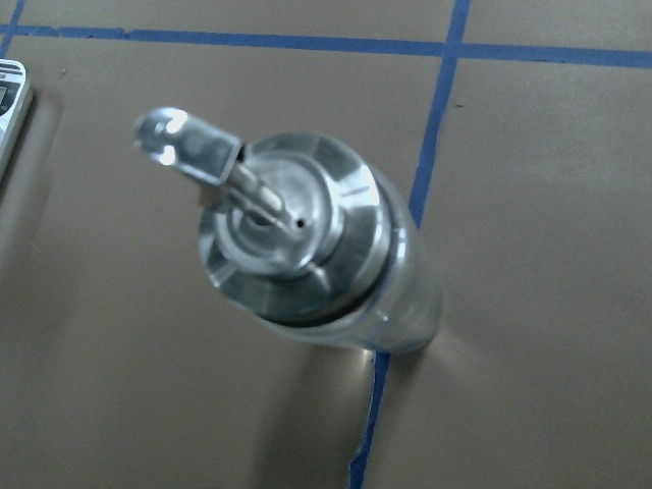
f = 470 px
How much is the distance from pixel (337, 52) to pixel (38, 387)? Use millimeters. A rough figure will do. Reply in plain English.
Between pixel (337, 52) and pixel (38, 387), the distance is 313 mm.
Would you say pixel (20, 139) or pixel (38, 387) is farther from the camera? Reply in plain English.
Comparing pixel (38, 387) and pixel (20, 139), the more distant object is pixel (20, 139).
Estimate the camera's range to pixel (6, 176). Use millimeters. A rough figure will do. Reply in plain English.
In camera coordinates, pixel (6, 176) has a depth of 378 mm.
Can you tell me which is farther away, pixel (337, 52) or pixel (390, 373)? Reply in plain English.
Between pixel (337, 52) and pixel (390, 373), the more distant from the lens is pixel (337, 52).
